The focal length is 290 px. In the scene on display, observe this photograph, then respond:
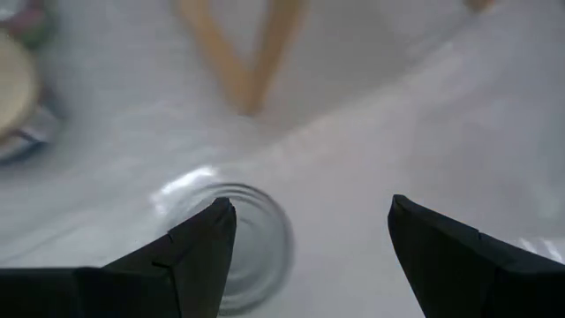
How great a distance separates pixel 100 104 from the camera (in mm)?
223

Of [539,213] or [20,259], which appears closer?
[20,259]

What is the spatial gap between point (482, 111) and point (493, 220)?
0.428 ft

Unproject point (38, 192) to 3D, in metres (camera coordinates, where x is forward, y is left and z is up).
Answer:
(0.197, 0.172, -0.021)

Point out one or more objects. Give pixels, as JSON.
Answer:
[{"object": "silver tin", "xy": [238, 243]}]

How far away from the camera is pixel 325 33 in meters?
0.31

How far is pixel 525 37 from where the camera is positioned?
408mm

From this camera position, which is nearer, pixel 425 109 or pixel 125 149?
pixel 125 149

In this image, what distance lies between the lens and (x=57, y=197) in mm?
199

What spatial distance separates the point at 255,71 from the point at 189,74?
8.1 centimetres

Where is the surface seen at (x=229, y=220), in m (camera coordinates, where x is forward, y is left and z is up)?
(0.094, 0.018, -0.019)

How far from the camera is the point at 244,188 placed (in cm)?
23.7

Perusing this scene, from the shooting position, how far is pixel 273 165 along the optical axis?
0.25 meters

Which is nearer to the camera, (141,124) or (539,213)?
(141,124)

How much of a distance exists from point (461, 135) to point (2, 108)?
39.9cm

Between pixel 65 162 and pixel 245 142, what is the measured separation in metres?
0.13

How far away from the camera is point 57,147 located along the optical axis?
207 millimetres

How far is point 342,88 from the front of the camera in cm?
29.3
